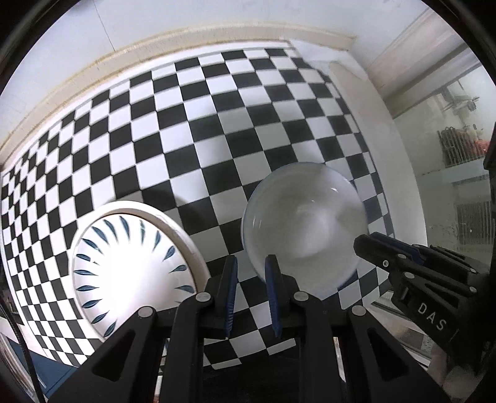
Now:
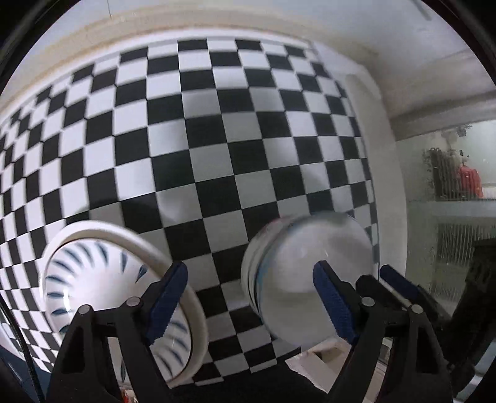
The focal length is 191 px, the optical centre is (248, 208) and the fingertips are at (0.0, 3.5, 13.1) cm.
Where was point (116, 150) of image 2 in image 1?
[136, 152]
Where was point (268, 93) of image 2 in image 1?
[256, 90]
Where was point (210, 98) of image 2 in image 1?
[207, 103]
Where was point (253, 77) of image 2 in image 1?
[240, 80]
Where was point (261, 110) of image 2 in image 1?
[250, 105]
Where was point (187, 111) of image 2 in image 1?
[190, 115]
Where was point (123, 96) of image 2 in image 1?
[137, 111]
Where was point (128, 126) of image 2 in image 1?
[144, 133]
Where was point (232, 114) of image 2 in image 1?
[227, 112]
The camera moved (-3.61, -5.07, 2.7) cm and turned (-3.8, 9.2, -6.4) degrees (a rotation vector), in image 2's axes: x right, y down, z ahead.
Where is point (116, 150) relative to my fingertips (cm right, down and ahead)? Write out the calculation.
In image 1: (136, 152)
Lens distortion: too large to triangulate
Depth by eye ≈ 17.6 cm
Right of the camera ≈ -15.4 cm
Down from the camera ≈ -6.8 cm
From the fingertips = (right, down, depth) - fingertips = (-15.4, -6.8, 17.6) - (0.0, 3.5, 13.1) = (-15.4, -10.3, 4.5) cm
Would the fingertips close on that exact spot? no
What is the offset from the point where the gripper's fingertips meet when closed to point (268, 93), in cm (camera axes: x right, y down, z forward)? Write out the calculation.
In image 1: (256, 90)
Lens distortion: large, but it mostly cancels out here
Corrected for the turn = (256, 90) rotated by (3.8, -9.2, 6.4) degrees = (239, 72)
Parallax in x = 239 - 268 = -29 px
Pixels from centre = 239 - 248 = -9 px
Depth = (focal length × move right - pixels from centre × move ahead) / parallax = (191 × (-3.61) - (-9) × 2.7) / (-29) = (-689.51 - (-24.3)) / (-29) = -665.21 / (-29) = 22.9 cm
Right of the camera ≈ 2.8 cm
Down from the camera ≈ -16.1 cm
From the fingertips = (right, down, depth) - fingertips = (2.8, -16.1, 22.9) - (0.0, 3.5, 13.1) = (2.8, -19.6, 9.8) cm
Would the fingertips close on that exact spot? no
